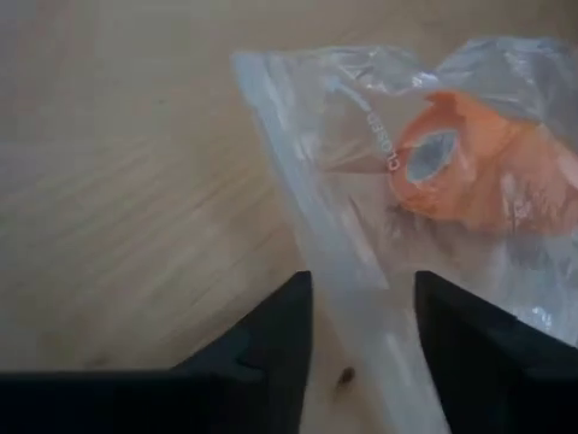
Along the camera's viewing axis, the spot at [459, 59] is 211mm out.
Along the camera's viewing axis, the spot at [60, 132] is 99mm out.
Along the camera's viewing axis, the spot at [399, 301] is 133mm out.
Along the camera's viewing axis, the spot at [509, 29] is 266mm out.
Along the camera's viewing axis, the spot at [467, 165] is 132mm out.
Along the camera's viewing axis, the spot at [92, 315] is 91mm out.
